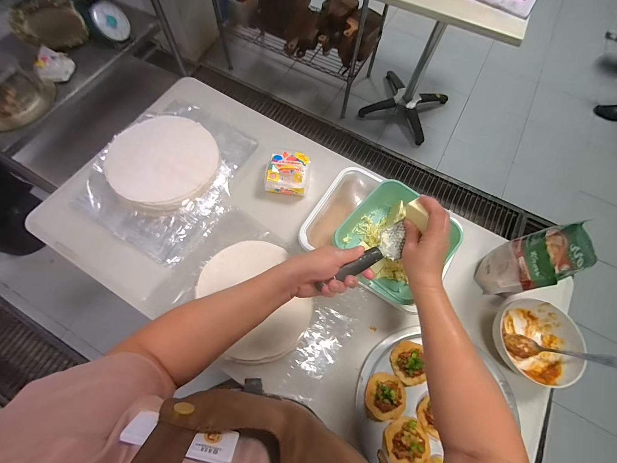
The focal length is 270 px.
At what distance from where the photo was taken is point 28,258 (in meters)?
1.473

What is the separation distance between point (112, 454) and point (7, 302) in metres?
1.919

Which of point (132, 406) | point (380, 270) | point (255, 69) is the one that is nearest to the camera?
point (132, 406)

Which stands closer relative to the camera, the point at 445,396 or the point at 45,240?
the point at 445,396

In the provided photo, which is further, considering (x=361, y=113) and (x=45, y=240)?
(x=361, y=113)

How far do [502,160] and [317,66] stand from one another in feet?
4.542

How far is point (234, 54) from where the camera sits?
2.051m

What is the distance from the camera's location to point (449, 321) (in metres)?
0.364

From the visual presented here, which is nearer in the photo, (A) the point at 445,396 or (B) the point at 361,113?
(A) the point at 445,396

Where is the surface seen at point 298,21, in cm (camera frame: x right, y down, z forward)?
(-6.3, -127.4, 162.9)

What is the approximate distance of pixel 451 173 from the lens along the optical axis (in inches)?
68.42

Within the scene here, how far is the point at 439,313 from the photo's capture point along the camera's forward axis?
37.0 cm

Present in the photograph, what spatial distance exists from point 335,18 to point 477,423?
6.111ft

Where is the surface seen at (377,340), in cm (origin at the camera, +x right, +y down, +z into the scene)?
(14.9, 23.8, 58.4)

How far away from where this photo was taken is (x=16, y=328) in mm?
1398

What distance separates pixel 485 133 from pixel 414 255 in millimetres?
2033

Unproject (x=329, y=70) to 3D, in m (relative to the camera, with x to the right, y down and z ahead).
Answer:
(0.137, -1.026, 1.706)

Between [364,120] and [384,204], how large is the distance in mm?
1496

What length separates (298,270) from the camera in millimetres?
375

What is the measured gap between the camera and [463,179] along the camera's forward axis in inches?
67.81

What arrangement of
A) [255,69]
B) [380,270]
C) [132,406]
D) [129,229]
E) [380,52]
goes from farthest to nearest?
[255,69] > [380,52] > [129,229] > [380,270] > [132,406]

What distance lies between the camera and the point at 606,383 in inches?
53.01

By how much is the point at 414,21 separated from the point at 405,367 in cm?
207.4
